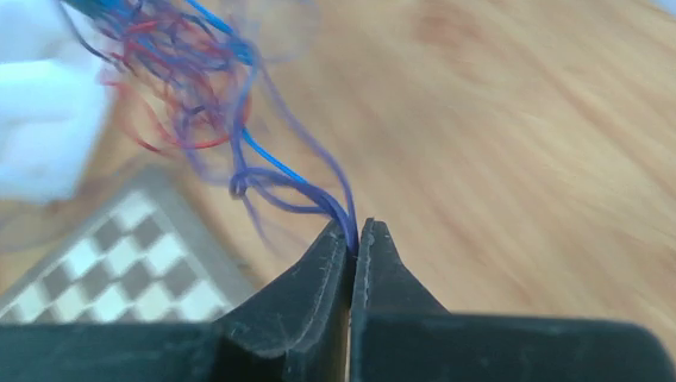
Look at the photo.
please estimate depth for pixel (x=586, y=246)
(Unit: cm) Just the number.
36.0

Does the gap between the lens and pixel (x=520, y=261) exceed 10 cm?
Yes.

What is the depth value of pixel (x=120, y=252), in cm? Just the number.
46.6

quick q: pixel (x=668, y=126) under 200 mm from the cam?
No.

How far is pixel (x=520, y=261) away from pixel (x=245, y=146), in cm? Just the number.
27.6

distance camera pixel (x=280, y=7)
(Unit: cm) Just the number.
57.1

